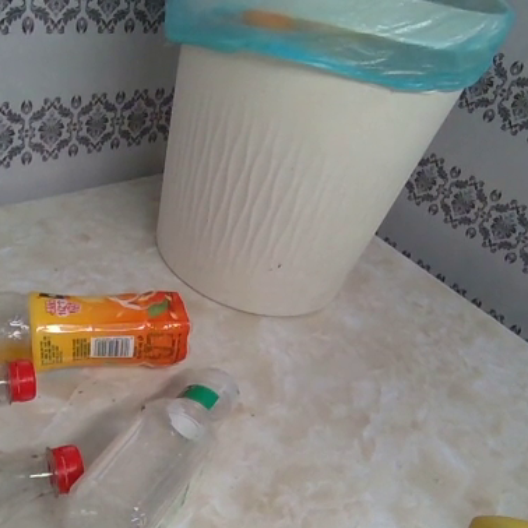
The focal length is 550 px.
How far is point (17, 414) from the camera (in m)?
0.411
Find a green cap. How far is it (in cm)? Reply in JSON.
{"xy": [201, 394], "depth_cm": 40.6}
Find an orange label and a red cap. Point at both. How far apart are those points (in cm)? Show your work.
Orange label: pixel (129, 328), depth: about 42.6 cm
Red cap: pixel (21, 370), depth: about 38.7 cm
Offset in the image plane: about 7.7 cm
Depth offset = 42.6 - 38.7 = 3.9 cm
Distance = sqrt(offset in the image plane^2 + depth offset^2) = sqrt(7.7^2 + 3.9^2) = 8.6 cm
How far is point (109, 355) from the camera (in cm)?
43.1
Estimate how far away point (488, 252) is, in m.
0.715
